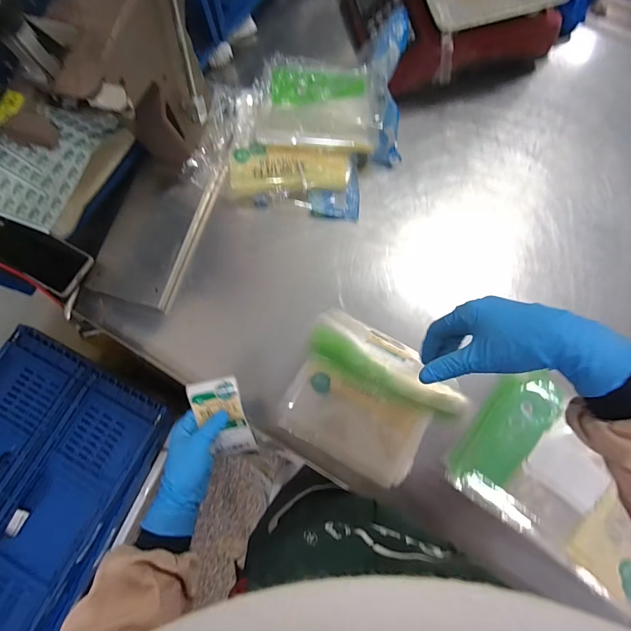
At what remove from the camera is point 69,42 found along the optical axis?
0.396 m

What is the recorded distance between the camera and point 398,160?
0.678 m

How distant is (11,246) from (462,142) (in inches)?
32.86

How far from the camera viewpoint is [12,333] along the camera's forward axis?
0.848 metres

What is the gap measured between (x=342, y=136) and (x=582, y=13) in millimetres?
579

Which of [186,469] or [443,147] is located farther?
[443,147]

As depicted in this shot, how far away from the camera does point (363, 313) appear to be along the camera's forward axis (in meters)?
0.627

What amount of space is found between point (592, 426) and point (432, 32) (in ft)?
2.200

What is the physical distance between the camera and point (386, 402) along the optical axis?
0.579m

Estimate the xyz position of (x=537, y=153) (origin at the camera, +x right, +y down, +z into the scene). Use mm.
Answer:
(423, -309, 695)

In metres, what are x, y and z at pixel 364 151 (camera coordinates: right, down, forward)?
(0.091, -0.304, 0.678)

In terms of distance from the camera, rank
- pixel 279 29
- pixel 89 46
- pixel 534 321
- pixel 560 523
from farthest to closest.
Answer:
pixel 279 29, pixel 560 523, pixel 89 46, pixel 534 321

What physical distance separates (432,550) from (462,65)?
0.762 m

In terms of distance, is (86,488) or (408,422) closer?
(408,422)

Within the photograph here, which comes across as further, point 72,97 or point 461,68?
point 461,68

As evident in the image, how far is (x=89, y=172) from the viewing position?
1.940 feet

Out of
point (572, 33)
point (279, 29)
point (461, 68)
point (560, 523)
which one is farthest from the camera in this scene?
point (279, 29)

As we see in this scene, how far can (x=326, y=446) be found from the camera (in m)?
0.576

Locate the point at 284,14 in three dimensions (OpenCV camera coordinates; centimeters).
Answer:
(-7.4, -71.6, 86.8)

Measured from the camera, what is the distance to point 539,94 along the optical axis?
28.70 inches

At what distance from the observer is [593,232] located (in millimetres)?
662

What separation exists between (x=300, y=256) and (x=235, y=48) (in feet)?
1.656

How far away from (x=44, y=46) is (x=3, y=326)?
2.288 feet
